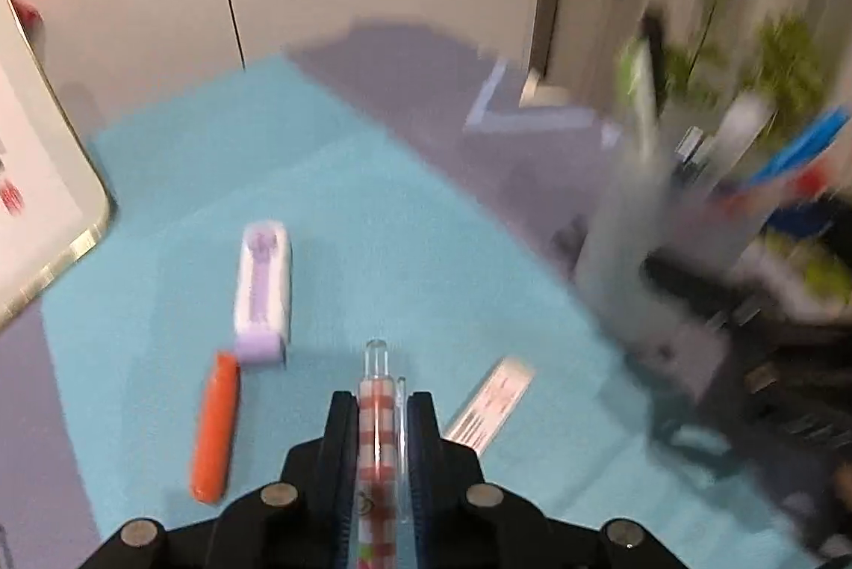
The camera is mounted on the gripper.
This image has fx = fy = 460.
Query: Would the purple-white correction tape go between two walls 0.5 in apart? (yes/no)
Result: no
